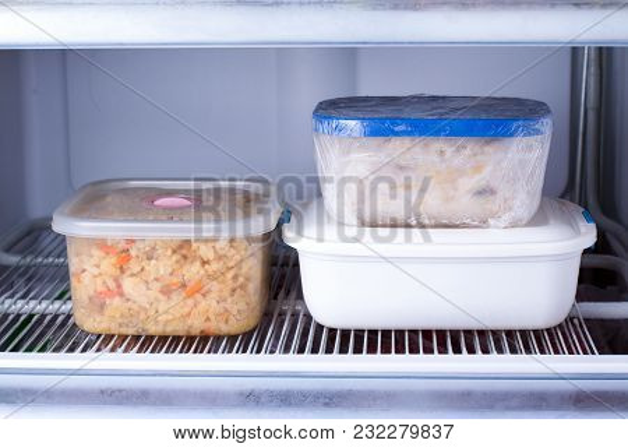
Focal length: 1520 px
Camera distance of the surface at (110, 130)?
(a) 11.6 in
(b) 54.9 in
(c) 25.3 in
(b)
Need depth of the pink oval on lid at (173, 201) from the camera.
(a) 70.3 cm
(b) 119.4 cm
(b)
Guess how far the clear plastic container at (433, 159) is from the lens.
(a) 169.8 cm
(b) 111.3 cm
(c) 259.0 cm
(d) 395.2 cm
(b)
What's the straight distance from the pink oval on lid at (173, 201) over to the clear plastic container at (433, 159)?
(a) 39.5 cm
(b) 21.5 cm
(b)
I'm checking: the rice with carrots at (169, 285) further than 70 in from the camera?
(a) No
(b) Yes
(a)
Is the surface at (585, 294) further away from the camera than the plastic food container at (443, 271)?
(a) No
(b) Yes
(b)
